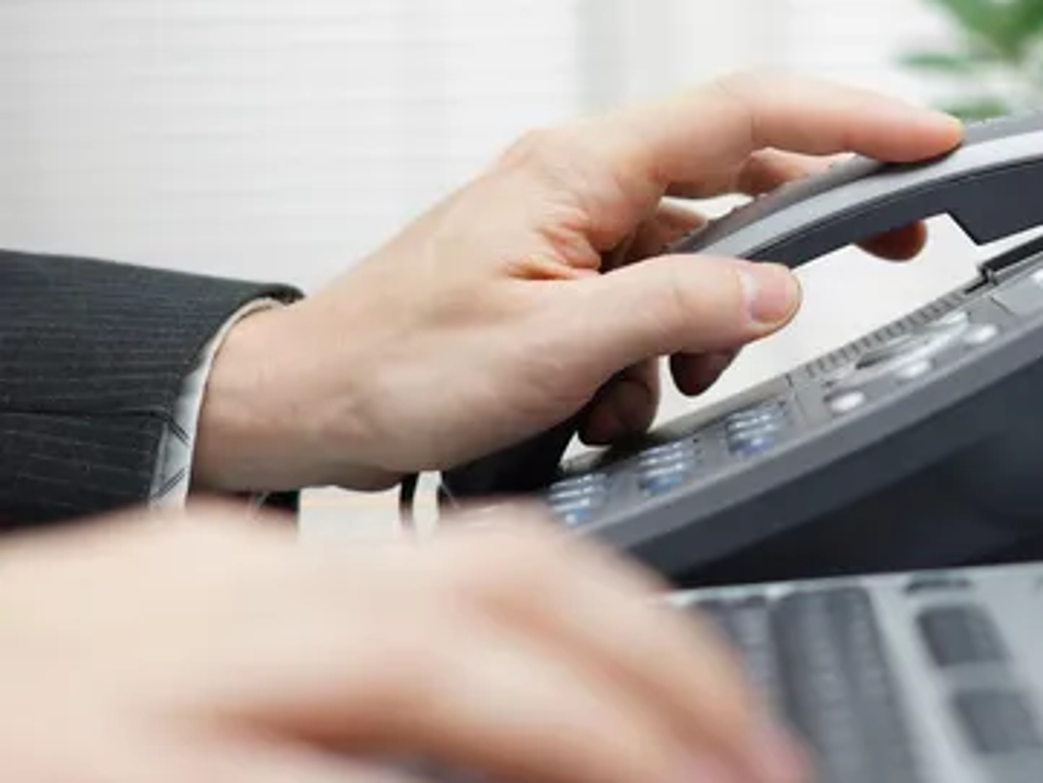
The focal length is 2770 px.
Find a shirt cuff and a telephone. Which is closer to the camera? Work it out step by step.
Shirt cuff: pixel (189, 420), depth ≈ 77.8 cm
Telephone: pixel (963, 379), depth ≈ 64.3 cm
Compare the depths: 64.3 < 77.8
Closer: telephone
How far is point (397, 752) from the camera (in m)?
0.446
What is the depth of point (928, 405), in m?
0.643
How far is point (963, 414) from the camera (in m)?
0.643
